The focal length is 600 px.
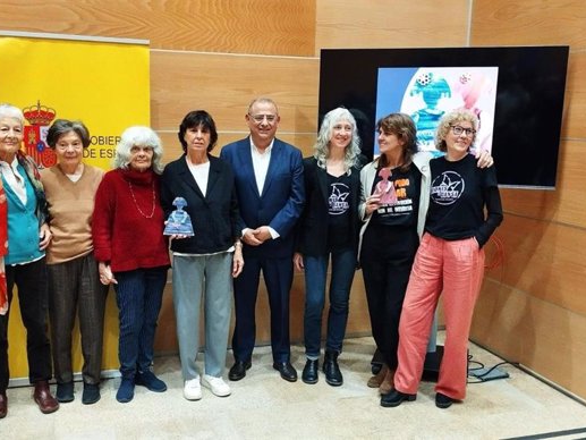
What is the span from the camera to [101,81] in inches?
133

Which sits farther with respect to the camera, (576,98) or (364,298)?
(364,298)

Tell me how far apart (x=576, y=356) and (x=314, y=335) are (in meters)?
1.52

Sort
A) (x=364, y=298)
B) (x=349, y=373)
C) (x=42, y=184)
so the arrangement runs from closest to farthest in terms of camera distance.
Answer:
(x=42, y=184) < (x=349, y=373) < (x=364, y=298)

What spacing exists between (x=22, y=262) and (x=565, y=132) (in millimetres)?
3108

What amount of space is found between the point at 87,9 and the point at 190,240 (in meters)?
1.54

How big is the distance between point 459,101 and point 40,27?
251 centimetres

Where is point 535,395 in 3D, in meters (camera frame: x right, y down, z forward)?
(1.43, 1.03, 3.60)

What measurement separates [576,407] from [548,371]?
33cm

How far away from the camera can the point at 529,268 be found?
3.89 meters

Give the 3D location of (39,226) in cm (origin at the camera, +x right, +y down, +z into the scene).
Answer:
(-131, 3, 307)

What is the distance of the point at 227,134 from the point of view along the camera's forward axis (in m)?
3.95

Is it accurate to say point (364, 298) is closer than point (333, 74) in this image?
No

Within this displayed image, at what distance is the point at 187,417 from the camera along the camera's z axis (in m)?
3.16

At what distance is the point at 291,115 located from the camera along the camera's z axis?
4084mm

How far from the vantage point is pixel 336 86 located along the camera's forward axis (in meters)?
3.80

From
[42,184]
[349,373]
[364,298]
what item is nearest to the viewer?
[42,184]

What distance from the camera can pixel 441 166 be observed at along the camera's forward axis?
10.6 feet

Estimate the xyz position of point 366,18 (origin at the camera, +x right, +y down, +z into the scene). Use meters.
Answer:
(0.50, -1.38, 4.14)

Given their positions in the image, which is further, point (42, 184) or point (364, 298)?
point (364, 298)

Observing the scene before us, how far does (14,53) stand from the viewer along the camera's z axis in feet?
10.5

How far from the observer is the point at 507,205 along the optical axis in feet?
13.3

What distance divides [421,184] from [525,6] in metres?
1.51
